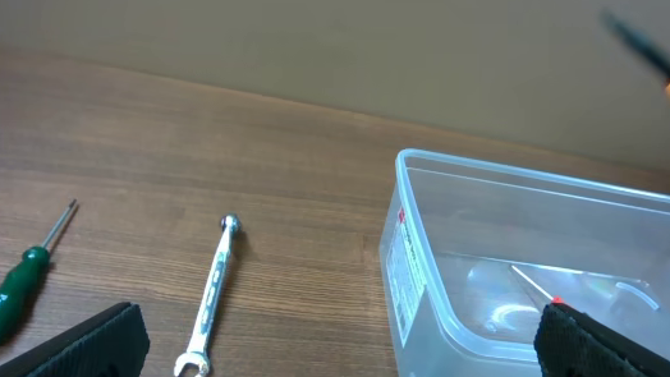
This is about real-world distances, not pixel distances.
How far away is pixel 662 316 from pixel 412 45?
1.373 ft

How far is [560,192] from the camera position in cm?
35.5

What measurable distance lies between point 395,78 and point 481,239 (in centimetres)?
30.2

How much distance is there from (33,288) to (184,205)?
0.126 m

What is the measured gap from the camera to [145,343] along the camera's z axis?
0.323 feet

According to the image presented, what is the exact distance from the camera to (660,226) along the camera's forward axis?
0.377 metres

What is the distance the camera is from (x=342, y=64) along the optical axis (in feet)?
1.904

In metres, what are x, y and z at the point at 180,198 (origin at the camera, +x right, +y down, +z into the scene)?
(-0.138, 0.009, 0.376)

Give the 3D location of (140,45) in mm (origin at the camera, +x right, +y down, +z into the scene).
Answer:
(-265, -195, 562)

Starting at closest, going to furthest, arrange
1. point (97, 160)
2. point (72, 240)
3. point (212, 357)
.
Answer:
point (212, 357) < point (72, 240) < point (97, 160)

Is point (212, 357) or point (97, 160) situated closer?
point (212, 357)

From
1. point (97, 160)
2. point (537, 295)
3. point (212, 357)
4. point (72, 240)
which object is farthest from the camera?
point (97, 160)

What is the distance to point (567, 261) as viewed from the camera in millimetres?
395

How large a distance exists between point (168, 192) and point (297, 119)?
0.739ft

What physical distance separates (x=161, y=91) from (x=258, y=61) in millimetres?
134

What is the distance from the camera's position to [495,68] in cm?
58.4

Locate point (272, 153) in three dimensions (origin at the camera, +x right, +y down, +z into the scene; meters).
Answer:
(-0.070, -0.039, 0.473)

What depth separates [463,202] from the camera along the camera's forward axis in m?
0.353

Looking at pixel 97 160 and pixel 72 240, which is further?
pixel 97 160

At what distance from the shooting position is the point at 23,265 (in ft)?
0.906

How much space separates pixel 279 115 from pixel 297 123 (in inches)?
1.10

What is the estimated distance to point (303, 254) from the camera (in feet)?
1.151

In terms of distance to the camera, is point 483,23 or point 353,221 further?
point 483,23
